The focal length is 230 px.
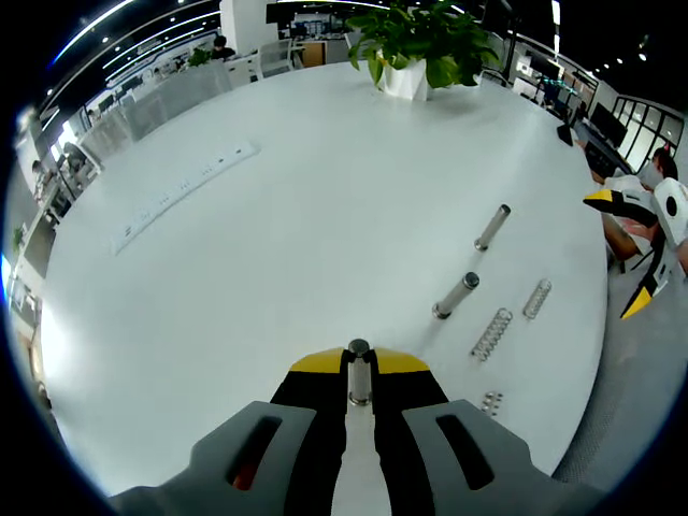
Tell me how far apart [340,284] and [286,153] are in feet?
0.764

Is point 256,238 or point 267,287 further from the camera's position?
point 256,238

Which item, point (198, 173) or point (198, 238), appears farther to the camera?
point (198, 173)

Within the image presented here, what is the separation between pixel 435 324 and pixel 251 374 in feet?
0.511

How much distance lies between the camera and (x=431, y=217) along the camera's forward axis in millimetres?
241

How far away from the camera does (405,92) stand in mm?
474

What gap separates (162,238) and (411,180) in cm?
33.9

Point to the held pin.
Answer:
(357,378)

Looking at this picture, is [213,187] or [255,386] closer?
[255,386]

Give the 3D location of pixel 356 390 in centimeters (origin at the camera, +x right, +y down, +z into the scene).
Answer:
(0.2, 9.6, 13.5)

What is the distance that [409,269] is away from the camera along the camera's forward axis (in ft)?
0.667

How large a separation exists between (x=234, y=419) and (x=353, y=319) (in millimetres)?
131

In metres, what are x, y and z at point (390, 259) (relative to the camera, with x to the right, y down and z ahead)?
(0.035, 0.008, 0.209)

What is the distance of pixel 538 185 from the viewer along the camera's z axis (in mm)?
302

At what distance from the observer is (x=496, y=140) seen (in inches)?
15.21

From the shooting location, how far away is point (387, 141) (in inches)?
13.27

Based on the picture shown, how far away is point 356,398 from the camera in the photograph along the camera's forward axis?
0.444ft

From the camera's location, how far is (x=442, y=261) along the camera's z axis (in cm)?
20.8
